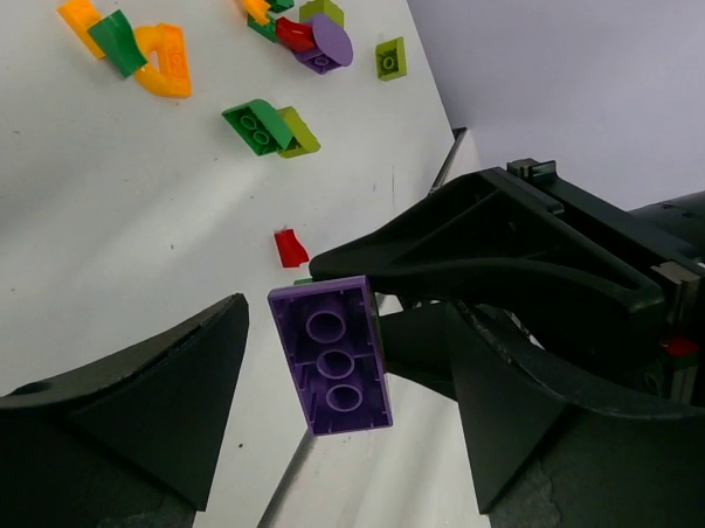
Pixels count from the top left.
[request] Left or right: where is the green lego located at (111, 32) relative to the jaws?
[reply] left
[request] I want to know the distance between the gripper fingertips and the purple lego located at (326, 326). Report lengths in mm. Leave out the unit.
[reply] 10
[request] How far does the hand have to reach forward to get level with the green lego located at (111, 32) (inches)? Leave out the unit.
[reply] 7.2
